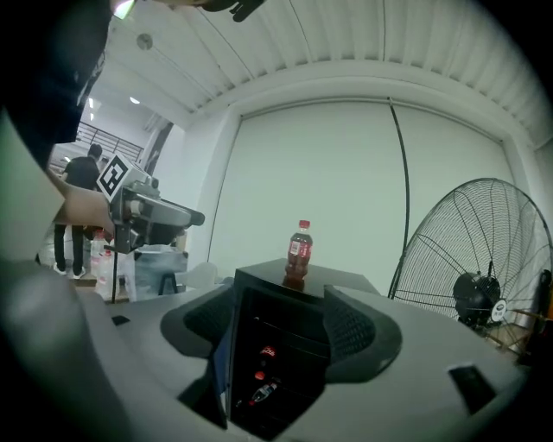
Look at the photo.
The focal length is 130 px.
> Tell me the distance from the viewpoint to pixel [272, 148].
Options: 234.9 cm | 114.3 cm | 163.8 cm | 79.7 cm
114.3 cm
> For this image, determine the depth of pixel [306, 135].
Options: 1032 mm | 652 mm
1032 mm
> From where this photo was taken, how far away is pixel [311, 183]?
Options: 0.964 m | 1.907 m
0.964 m
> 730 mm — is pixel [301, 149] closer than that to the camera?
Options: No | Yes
No
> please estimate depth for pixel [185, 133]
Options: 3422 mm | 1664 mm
1664 mm
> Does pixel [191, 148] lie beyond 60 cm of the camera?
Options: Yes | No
Yes
